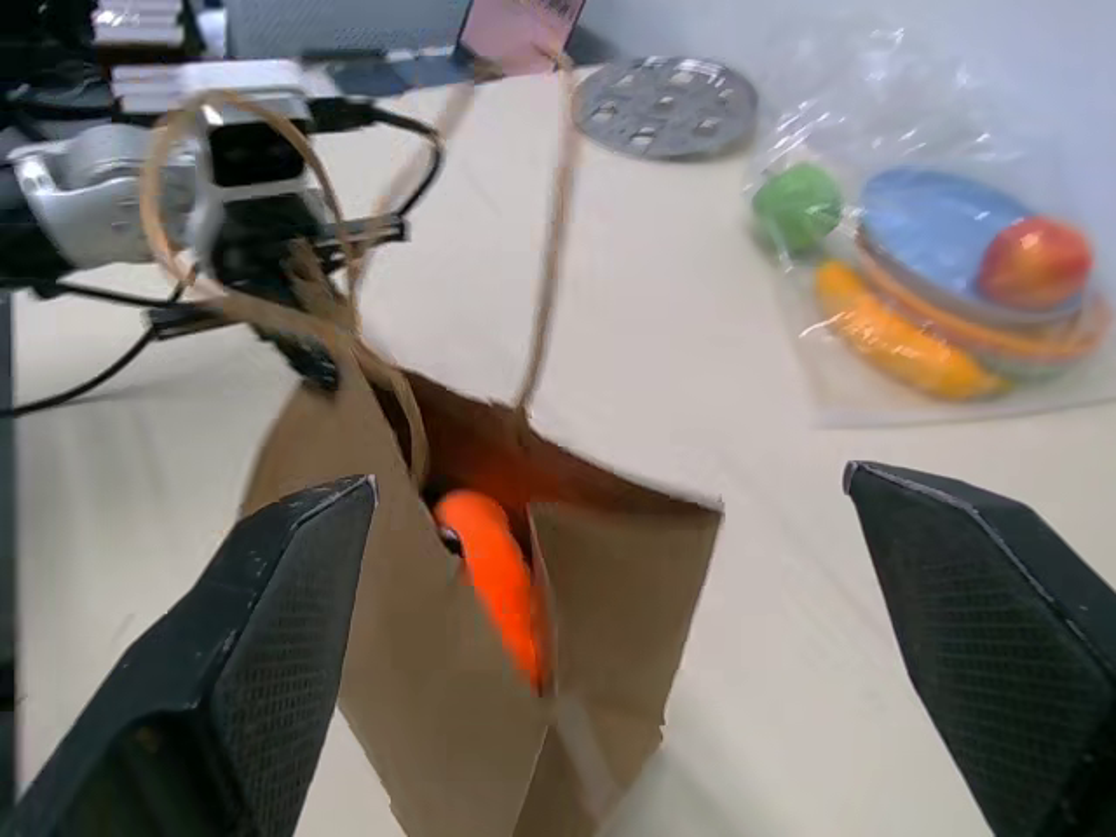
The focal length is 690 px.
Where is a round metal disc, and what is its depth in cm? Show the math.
Location: (660, 108)
Opposite edges: (576, 108), (755, 108)
Size in the image = 755 - 576 = 179 px
Physical size ≈ 19.8 cm
Distance from the camera = focal length · physical size / size in the image = 690 · 19.8 / 179 = 76.3 cm
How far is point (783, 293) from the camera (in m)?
0.57
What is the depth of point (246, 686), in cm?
6.2
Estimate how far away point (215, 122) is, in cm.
26.3
